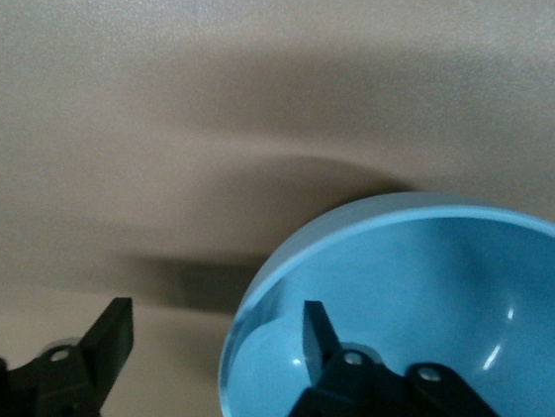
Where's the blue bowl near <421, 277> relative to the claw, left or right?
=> right
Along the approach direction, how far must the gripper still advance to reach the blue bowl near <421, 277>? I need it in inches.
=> approximately 0.2 in
